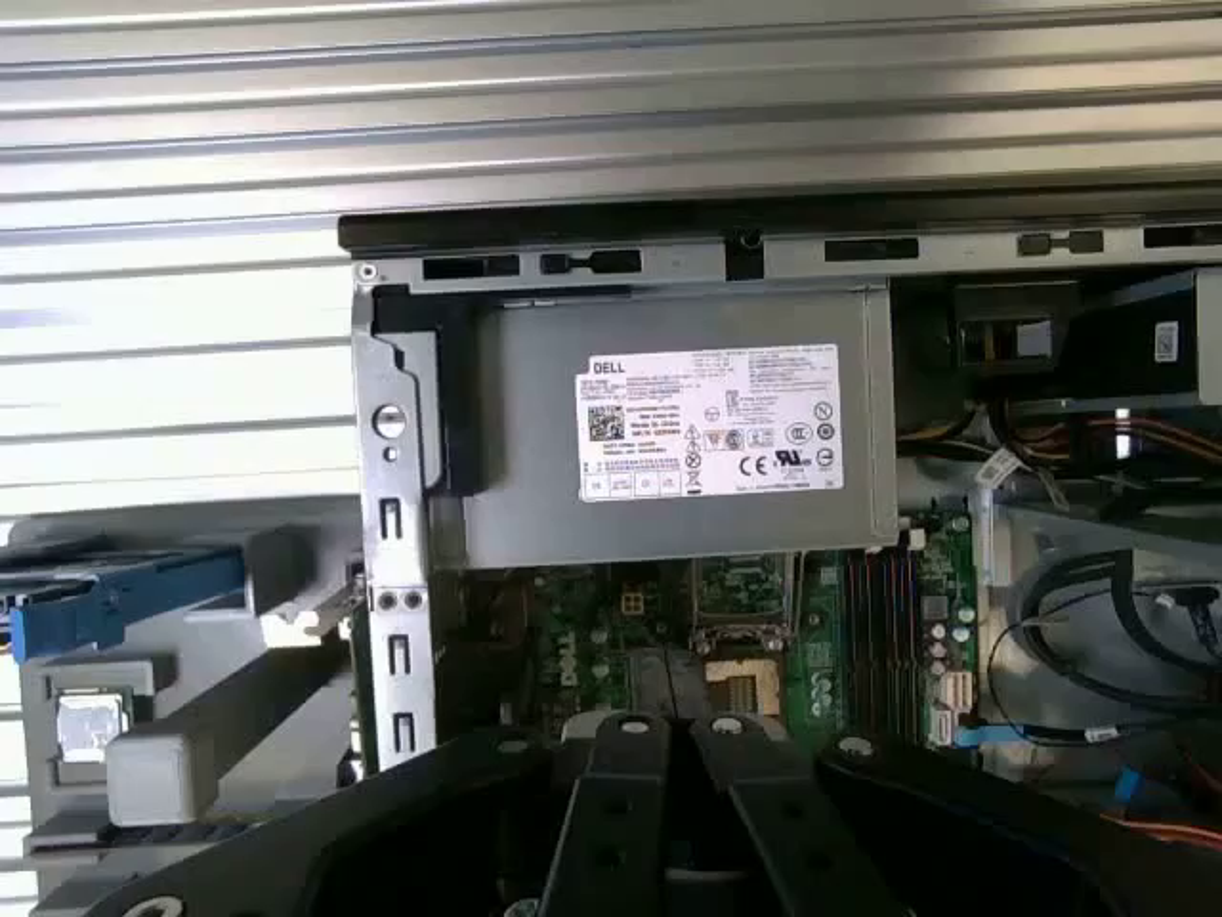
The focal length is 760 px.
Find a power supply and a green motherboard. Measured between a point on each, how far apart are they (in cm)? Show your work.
Power supply: at (667, 421), depth ~ 22.2 cm
Green motherboard: at (631, 631), depth ~ 36.9 cm
Offset in the image plane ~ 9.4 cm
Depth offset = 36.9 - 22.2 = 14.7 cm
Total distance = sqrt(offset in the image plane**2 + depth offset**2) = sqrt(9.4**2 + 14.7**2) = 17.4 cm
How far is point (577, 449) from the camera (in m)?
0.222
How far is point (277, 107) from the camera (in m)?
0.369
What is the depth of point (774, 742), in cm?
11.5
